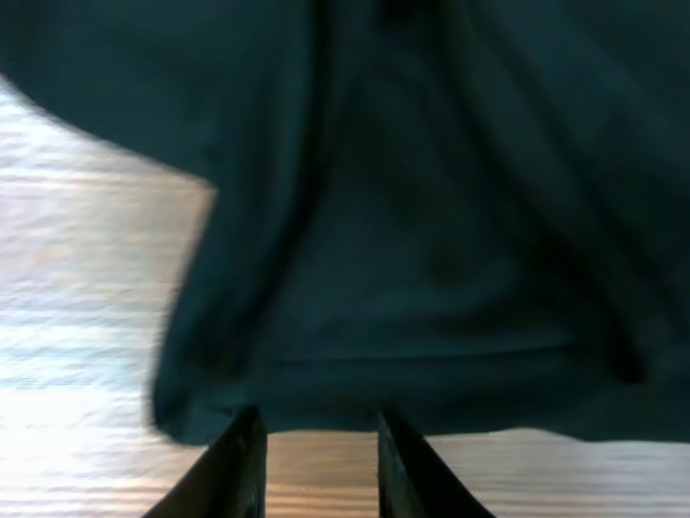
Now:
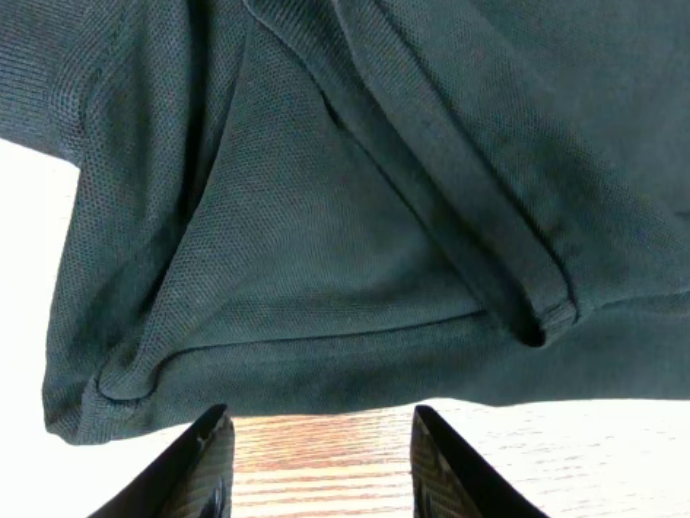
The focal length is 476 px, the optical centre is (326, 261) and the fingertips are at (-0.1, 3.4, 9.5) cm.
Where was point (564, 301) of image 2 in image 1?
[668, 338]
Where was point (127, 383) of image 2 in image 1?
[230, 390]
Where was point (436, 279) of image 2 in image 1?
[533, 307]
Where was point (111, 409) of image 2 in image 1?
[214, 415]
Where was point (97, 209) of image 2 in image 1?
[223, 225]
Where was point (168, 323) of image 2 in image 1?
[270, 335]
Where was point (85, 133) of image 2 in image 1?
[217, 158]
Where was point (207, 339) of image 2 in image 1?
[297, 353]
